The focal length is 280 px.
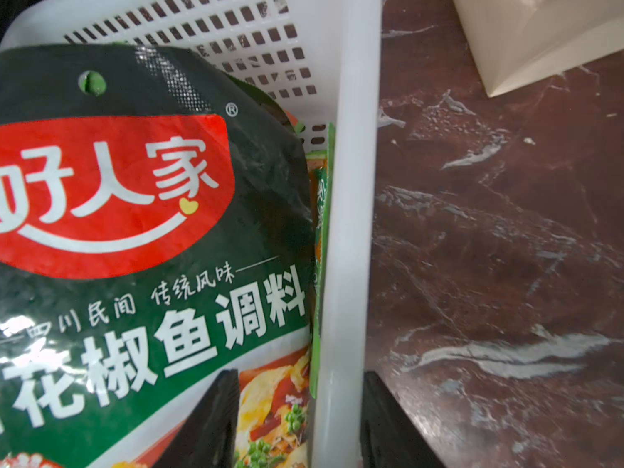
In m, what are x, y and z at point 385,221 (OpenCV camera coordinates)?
(0.050, -0.008, 0.195)

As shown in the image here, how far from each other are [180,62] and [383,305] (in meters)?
0.17

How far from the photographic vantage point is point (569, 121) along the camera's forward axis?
0.17 m

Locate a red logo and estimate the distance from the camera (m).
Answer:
[96,238], 0.089 m

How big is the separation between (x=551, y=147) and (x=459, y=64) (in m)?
0.07

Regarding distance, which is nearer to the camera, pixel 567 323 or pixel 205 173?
pixel 205 173

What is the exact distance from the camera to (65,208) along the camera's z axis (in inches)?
3.41

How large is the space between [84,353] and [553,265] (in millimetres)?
221

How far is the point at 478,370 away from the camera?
6.80 inches

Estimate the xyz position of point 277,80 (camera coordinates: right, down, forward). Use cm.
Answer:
(-2.2, -9.0, 17.3)

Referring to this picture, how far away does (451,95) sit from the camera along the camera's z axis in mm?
188

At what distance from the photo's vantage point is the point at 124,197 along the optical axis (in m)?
0.09

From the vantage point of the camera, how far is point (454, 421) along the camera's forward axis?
0.17 m

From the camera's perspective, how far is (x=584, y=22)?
0.14 meters

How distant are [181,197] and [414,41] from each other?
7.54 inches

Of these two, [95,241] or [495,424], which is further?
[495,424]

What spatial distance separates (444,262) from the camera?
0.18 m
